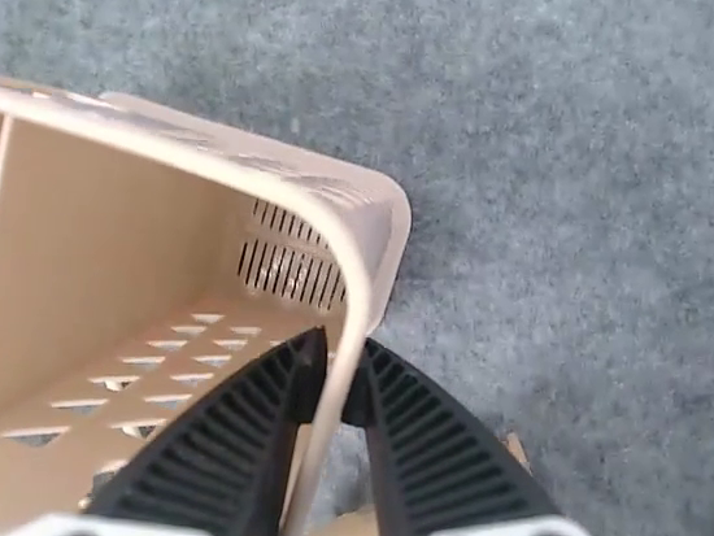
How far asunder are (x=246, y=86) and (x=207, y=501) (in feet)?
0.69

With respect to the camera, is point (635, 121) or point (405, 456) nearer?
point (405, 456)

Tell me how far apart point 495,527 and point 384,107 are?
0.663ft

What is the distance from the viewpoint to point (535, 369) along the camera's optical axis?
243 millimetres

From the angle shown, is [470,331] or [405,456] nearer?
[405,456]

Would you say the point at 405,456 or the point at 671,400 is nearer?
the point at 405,456

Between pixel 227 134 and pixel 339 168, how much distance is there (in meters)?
0.05

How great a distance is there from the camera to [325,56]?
25.6 centimetres

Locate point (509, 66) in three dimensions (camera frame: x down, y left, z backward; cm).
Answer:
(-8.5, -6.4, -24.7)

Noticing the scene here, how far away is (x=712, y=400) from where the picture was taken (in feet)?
0.78

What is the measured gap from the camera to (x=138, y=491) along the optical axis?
84mm

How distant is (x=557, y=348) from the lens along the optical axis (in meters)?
0.24

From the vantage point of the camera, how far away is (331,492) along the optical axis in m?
0.25

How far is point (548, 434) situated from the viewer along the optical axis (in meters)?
0.24

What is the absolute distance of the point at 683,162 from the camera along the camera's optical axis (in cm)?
23.8

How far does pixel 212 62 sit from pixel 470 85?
11.5 cm

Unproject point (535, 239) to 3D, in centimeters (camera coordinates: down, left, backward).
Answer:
(-1.2, -7.4, -24.4)

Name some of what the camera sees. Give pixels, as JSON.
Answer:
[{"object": "basket", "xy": [118, 243]}]
